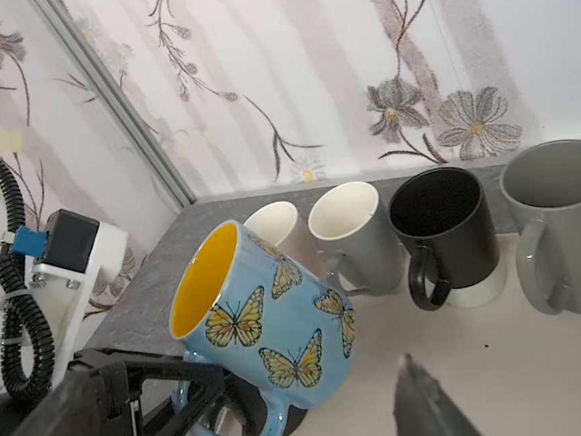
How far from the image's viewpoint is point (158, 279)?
2.651 feet

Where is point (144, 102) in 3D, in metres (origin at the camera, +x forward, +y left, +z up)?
(0.848, 0.286, 0.212)

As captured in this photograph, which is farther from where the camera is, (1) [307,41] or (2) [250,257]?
(1) [307,41]

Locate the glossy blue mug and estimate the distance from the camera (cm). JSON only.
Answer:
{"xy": [267, 307], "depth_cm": 30.5}

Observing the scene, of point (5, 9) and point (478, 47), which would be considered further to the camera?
point (5, 9)

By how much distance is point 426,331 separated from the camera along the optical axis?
1.622 ft

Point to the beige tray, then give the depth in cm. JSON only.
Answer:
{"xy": [563, 413], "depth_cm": 39.2}

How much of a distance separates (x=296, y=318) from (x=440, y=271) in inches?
7.33

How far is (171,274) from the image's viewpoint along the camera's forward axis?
804 mm

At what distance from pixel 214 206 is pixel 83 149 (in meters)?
0.268

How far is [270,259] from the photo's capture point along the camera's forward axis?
1.034 ft

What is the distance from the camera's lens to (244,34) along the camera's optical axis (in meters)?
0.674

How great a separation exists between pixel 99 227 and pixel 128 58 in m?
0.629

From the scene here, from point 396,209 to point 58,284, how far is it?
0.323m

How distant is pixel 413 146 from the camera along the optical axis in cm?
68.3

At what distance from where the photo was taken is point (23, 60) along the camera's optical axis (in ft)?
2.299

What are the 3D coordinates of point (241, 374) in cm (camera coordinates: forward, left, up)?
(31.5, 3.4, -9.2)

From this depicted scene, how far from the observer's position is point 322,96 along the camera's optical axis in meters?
0.691
